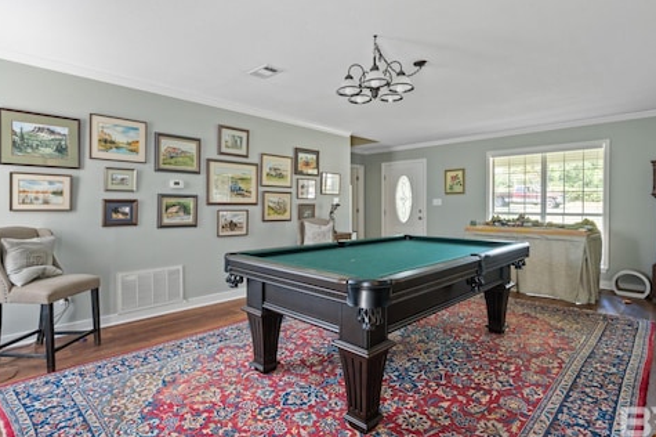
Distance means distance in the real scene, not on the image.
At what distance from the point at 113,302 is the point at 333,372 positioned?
2.40 meters

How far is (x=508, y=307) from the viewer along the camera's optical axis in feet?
13.7

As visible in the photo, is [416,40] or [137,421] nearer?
[137,421]

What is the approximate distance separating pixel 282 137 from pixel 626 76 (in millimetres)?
3865

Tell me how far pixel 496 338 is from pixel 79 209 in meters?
3.93

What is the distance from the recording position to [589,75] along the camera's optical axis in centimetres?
353

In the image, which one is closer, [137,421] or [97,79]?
[137,421]

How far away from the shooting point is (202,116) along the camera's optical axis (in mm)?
4176

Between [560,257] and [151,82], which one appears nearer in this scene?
[151,82]

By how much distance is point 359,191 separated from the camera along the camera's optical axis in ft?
27.1

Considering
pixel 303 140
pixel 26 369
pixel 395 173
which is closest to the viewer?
pixel 26 369

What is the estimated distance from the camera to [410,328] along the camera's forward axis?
3.45m

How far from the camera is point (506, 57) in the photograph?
3090 mm

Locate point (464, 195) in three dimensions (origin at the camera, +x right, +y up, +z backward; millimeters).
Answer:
(2455, 429, -6646)

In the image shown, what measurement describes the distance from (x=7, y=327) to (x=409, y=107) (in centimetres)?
470

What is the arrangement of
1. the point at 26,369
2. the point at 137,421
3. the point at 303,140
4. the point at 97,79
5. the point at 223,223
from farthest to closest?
1. the point at 303,140
2. the point at 223,223
3. the point at 97,79
4. the point at 26,369
5. the point at 137,421

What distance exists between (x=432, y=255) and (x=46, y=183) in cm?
334

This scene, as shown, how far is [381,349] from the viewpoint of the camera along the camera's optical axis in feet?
6.15

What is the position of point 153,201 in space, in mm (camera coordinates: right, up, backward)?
(-1878, 193, -3841)

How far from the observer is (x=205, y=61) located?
10.3 ft

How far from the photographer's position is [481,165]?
6.42 m

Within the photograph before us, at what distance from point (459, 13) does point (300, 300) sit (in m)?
2.11

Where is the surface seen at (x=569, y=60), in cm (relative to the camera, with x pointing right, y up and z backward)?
(208, 137, -316)
